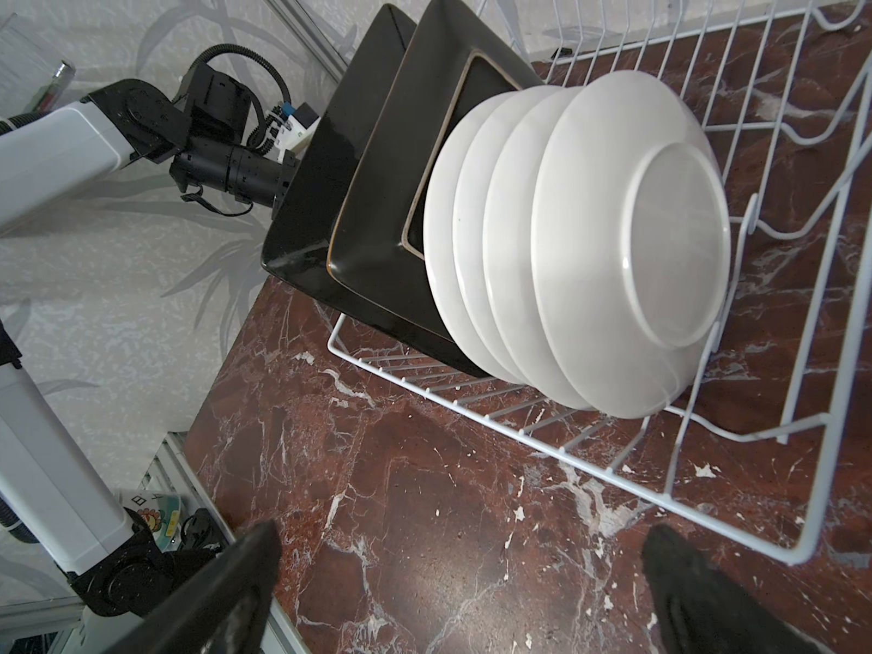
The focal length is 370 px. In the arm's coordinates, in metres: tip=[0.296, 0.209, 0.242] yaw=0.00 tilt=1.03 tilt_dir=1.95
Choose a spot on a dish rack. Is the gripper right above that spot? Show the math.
Dish rack: at (489, 400)
Going straight down, the gripper lands at: (615, 527)
Gap right in the picture: about -0.098 m
Gap up in the picture: about 0.105 m
Picture right, in the arm's axes = (cos(yaw), sin(yaw)) = (cos(0.00), sin(0.00)) = (1.000, 0.000)
Picture up, in the arm's axes = (-sin(yaw), cos(yaw)) = (0.000, 1.000)
Move = gap right * picture right + gap up * picture up = -0.098 * (1.000, 0.000) + 0.105 * (0.000, 1.000) = (-0.098, 0.105) m
Target = tip + move = (0.296, 0.209) + (-0.098, 0.105) = (0.198, 0.314) m
Length of the move = sqrt((-0.098)^2 + 0.105^2) = 0.144 m
Lined up (within 0.02 m)? 0.144 >= 0.02, so no
